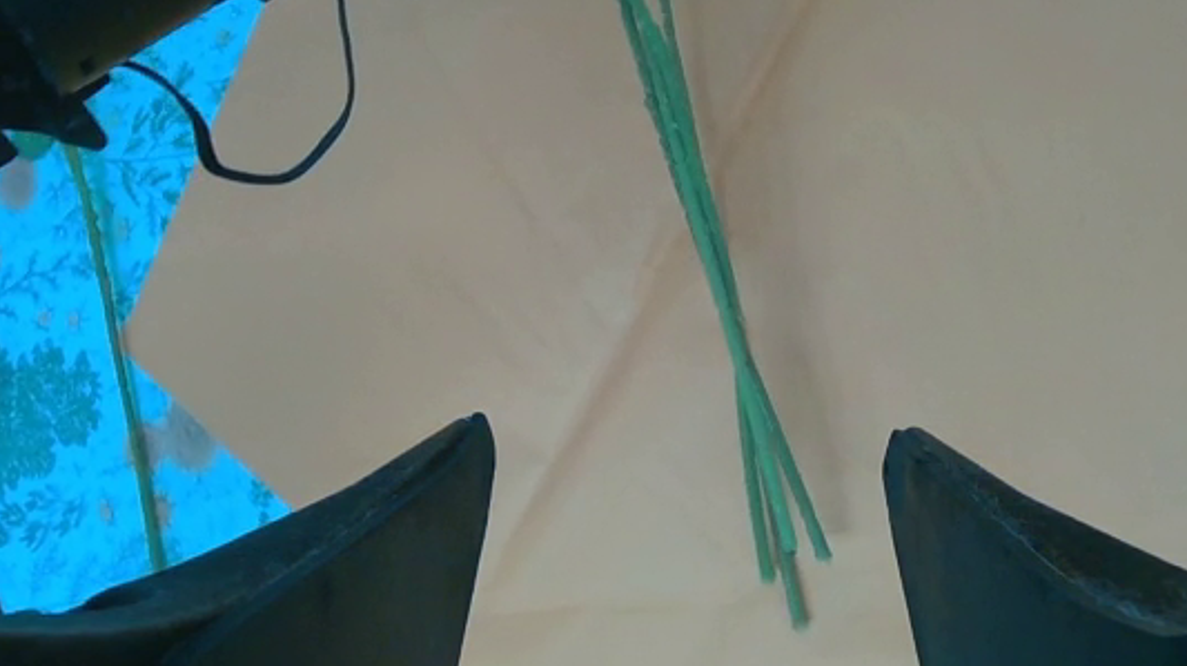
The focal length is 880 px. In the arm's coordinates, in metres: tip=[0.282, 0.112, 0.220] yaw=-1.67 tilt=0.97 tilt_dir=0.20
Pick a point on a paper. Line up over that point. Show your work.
Paper: at (1052, 72)
Spot straight below the gripper: (908, 401)
Error right in the image: about 0.054 m
Error up in the image: about 0.122 m
Image right, in the arm's axes = (cos(yaw), sin(yaw)) = (cos(-1.67), sin(-1.67)) = (-0.099, -0.995)
Image up, in the arm's axes = (-sin(yaw), cos(yaw)) = (0.995, -0.099)
Move = error right * image right + error up * image up = 0.054 * (-0.099, -0.995) + 0.122 * (0.995, -0.099) = (0.116, -0.066) m
New position = tip + move = (0.282, 0.112) + (0.116, -0.066) = (0.398, 0.046) m
Distance to move = sqrt(0.116^2 + (-0.066)^2) = 0.133 m
Lined up before the move (within 0.02 m)? 0.133 >= 0.02, so no
